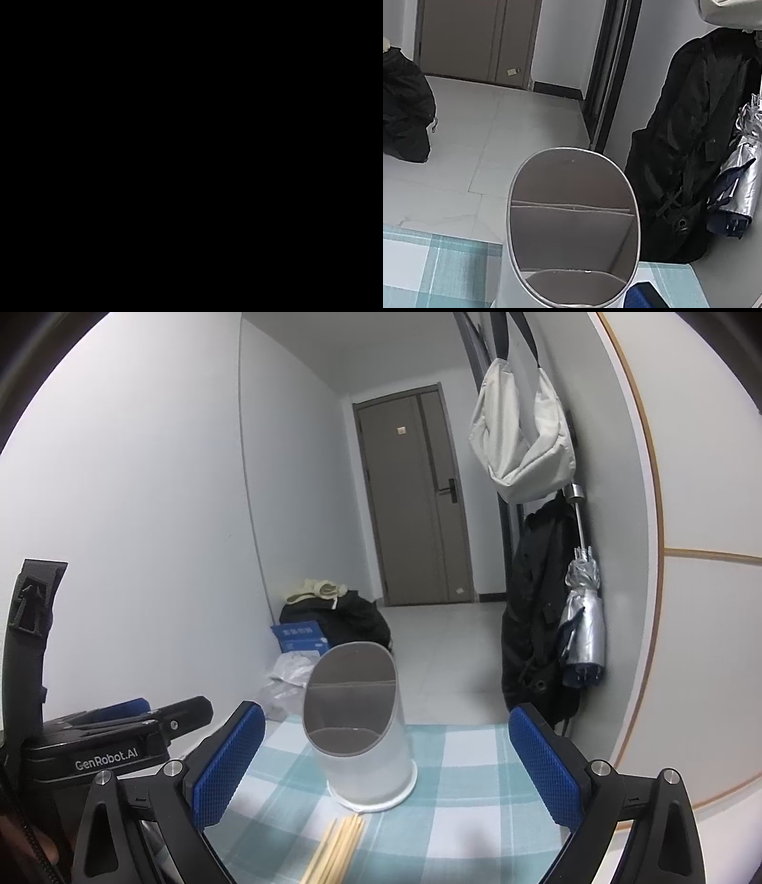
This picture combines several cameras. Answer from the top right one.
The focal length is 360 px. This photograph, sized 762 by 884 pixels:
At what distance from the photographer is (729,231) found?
545 millimetres

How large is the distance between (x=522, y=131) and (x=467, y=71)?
93.9cm

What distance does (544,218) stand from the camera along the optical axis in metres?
0.289

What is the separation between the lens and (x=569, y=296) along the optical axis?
0.263 m

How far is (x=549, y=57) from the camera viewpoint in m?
2.528

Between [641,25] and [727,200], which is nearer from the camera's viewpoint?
[727,200]

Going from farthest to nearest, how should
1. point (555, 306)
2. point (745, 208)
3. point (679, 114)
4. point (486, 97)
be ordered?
point (486, 97)
point (679, 114)
point (745, 208)
point (555, 306)

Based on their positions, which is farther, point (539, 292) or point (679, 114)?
point (679, 114)

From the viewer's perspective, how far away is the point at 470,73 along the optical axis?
2542 mm

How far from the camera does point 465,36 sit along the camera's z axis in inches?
95.05

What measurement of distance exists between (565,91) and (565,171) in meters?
2.349

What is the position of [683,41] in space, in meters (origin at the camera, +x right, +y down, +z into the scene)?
(0.314, -0.303, 0.931)

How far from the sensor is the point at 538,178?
0.304m

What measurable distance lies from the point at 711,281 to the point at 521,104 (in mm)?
1860

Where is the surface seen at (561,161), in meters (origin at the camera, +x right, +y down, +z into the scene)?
(-0.010, 0.007, 0.315)

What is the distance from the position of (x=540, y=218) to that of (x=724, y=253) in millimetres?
465

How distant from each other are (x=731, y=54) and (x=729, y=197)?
22.7cm

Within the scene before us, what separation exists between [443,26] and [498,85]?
596 millimetres

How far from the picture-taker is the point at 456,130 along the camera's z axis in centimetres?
172.8

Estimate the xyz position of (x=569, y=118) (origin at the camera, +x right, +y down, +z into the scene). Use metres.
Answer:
(-0.011, -0.224, 2.263)

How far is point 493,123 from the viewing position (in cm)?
190.2

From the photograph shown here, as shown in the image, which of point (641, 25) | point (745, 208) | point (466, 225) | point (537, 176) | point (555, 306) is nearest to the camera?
point (555, 306)
